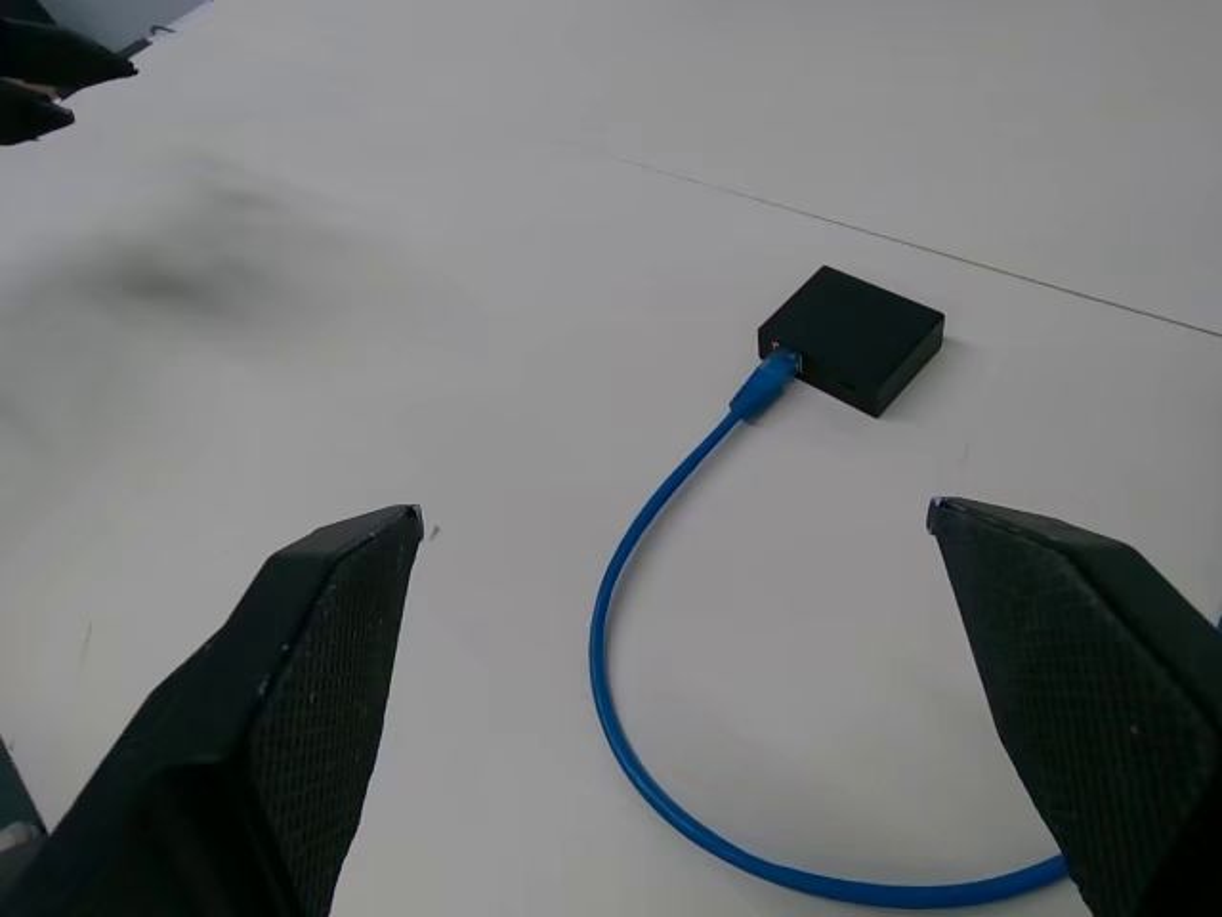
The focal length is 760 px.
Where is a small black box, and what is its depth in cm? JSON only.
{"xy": [863, 339], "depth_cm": 26.7}
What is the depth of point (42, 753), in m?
0.267
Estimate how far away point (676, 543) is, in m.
0.250
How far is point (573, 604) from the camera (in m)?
0.245
